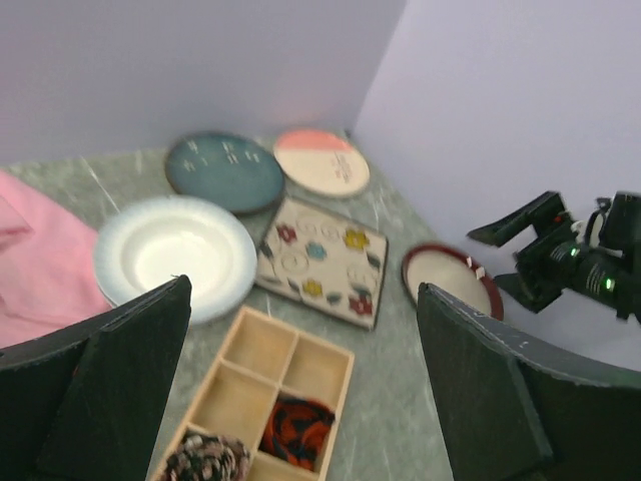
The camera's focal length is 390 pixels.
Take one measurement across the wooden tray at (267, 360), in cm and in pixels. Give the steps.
Actual size: about 16.0 cm
Edges: (197, 391), (332, 450)
Size in the image = sqrt((332 - 197)^2 + (450 - 391)^2) = 147 px
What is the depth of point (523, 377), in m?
0.07
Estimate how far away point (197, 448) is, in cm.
37.4
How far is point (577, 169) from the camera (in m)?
0.60
